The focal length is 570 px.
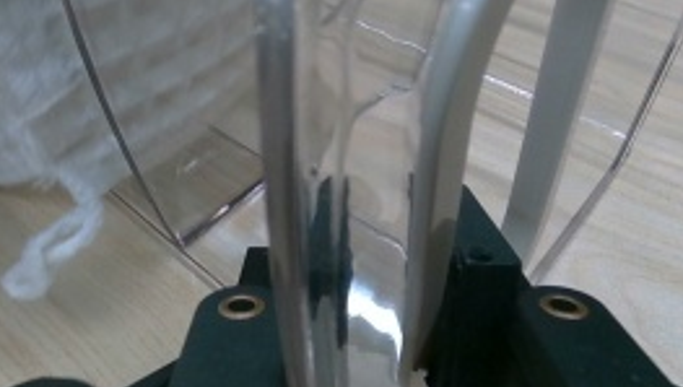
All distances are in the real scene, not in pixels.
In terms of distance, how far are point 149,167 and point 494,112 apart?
0.385 feet

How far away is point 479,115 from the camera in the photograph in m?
0.195

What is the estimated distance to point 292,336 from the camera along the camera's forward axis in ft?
0.212

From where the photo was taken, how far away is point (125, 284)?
6.06 inches

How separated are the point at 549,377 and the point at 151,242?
0.420ft

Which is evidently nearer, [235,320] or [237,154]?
[235,320]

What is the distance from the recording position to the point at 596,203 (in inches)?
6.58

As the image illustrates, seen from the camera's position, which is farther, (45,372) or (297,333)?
(45,372)

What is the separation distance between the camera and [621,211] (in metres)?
0.165

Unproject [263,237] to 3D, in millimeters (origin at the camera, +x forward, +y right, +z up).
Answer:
(164, -23, -13)

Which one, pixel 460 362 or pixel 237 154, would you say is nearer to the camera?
pixel 460 362

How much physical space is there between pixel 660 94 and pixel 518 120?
0.053 metres

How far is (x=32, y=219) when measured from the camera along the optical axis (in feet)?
0.561

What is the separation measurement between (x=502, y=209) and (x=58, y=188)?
139 millimetres

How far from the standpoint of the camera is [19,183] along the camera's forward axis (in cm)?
18.1

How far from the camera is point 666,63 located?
21.0cm

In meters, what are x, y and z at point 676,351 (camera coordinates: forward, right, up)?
(0.137, 0.079, -0.038)

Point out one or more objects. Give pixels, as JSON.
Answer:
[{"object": "clear wall", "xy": [292, 66]}]
